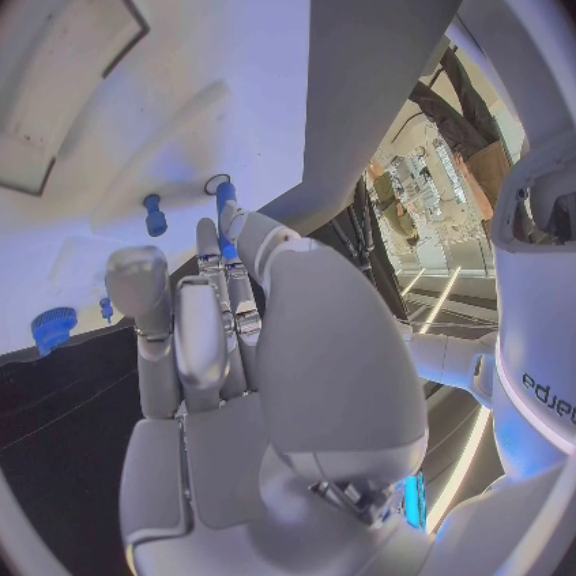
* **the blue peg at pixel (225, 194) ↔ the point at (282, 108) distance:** 2.4 inches
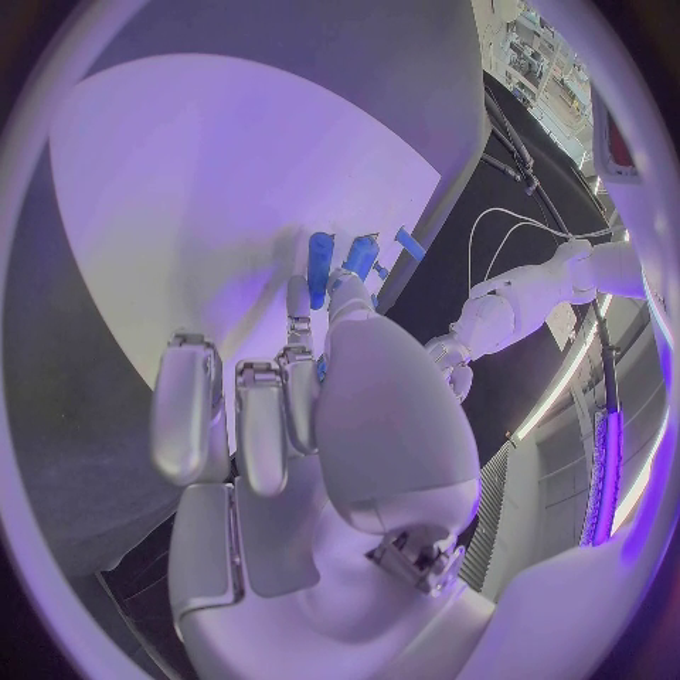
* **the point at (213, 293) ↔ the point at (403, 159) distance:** 6.6 inches
